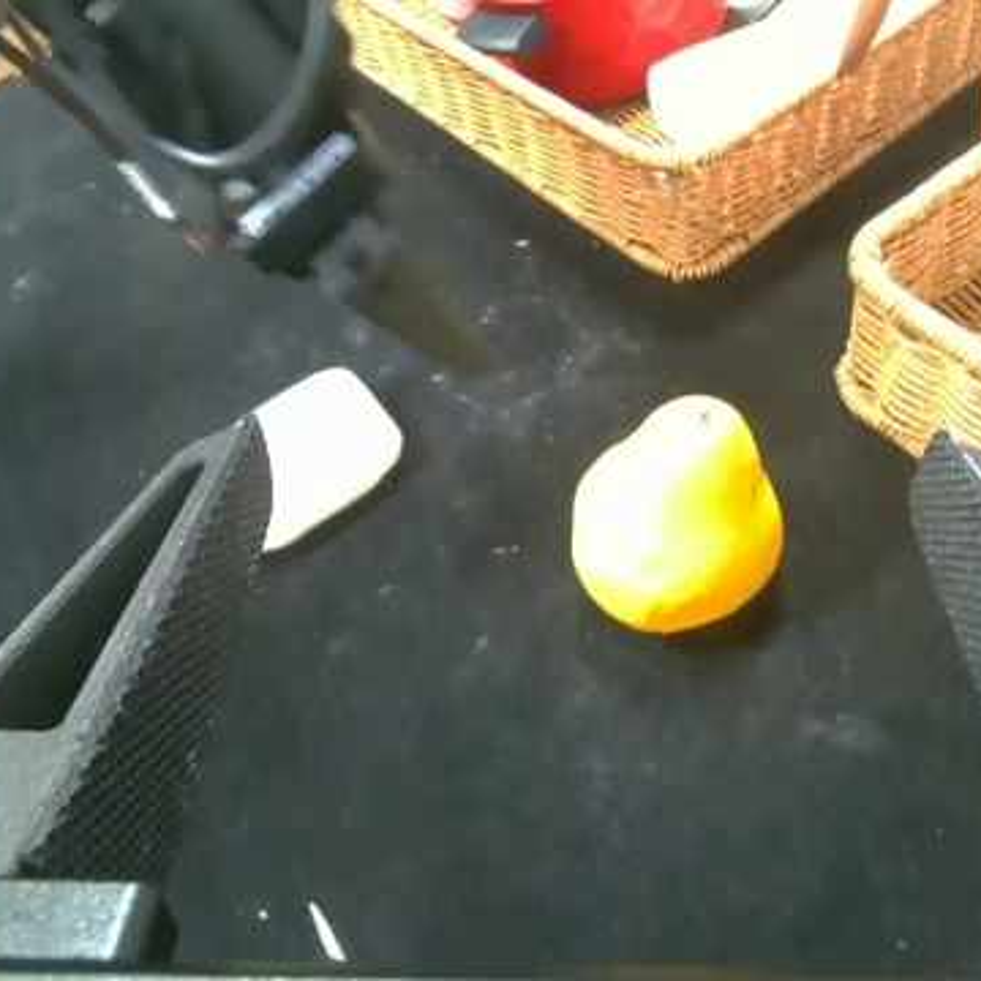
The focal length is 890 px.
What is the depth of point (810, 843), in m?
0.272
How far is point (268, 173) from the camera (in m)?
0.252
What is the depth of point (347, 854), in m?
0.300
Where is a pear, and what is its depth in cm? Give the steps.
Pixel: (677, 513)
Edges: (575, 571), (767, 475)
Size in pixels = √((767 − 575)² + (571 − 475)²) = 215 px
Physical size ≈ 7.2 cm
Depth = focal length × physical size / size in pixels = 890 × 7.2 / 215 = 29.8 cm
